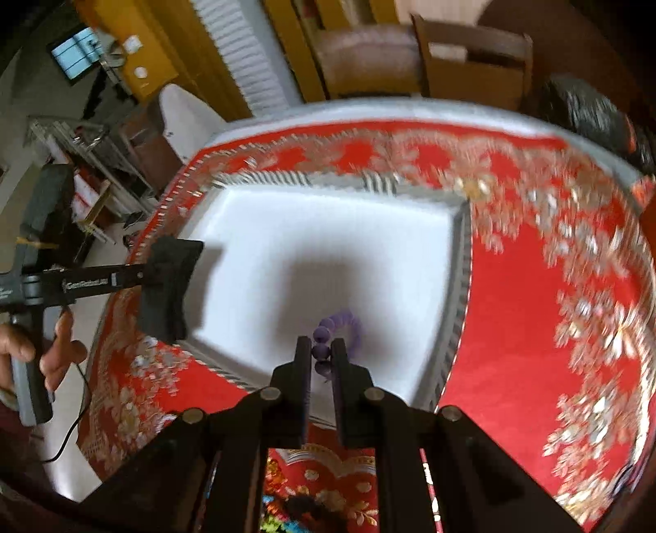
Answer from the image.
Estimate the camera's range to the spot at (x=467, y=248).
18.6 cm
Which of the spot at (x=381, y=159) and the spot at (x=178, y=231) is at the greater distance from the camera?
the spot at (x=178, y=231)
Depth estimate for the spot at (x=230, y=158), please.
42.4 cm
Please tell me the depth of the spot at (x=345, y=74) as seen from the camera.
65.7 cm
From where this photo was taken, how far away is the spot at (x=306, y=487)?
16.1 cm
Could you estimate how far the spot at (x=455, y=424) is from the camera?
6.1 cm
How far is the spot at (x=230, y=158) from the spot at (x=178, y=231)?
17.7 cm
